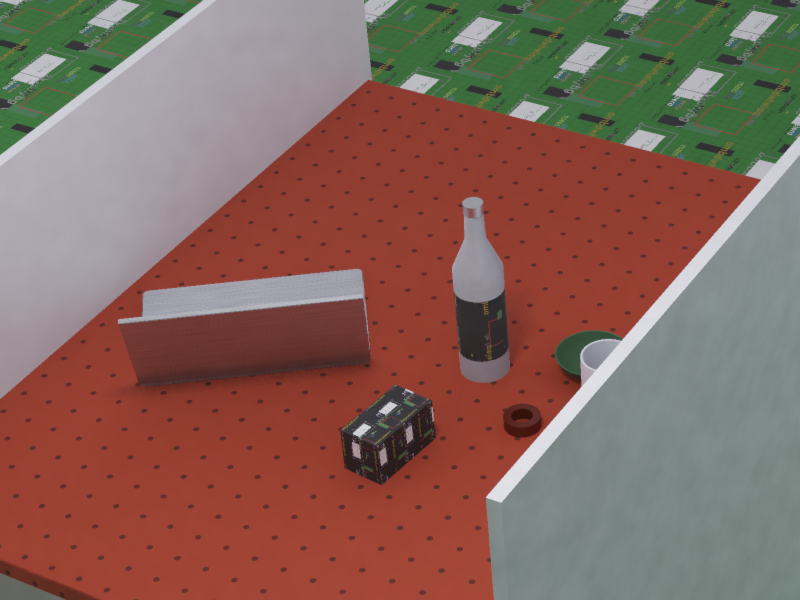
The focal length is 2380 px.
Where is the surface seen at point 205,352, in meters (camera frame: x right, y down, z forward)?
(-0.291, 0.079, 3.564)

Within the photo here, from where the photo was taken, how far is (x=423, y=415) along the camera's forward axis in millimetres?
3446

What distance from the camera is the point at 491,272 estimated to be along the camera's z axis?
3.485 m

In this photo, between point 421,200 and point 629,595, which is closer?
point 629,595

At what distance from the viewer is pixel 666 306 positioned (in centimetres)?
295.9

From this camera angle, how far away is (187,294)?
3822 millimetres

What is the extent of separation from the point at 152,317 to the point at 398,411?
1.252 feet

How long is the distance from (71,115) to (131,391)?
0.431m

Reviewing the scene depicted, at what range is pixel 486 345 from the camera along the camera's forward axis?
11.649 feet

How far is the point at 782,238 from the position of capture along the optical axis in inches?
127.52

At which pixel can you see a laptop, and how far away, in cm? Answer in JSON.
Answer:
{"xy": [249, 328], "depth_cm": 350.4}

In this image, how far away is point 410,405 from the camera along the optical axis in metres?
3.444

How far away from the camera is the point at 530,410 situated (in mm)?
3498

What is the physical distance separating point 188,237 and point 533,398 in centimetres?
74.1

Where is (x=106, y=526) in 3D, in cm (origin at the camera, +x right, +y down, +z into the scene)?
(-41.8, 32.3, 339.4)

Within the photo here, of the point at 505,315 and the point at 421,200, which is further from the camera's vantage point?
the point at 421,200

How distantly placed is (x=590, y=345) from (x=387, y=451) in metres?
0.341

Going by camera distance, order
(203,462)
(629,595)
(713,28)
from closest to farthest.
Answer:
(629,595), (203,462), (713,28)
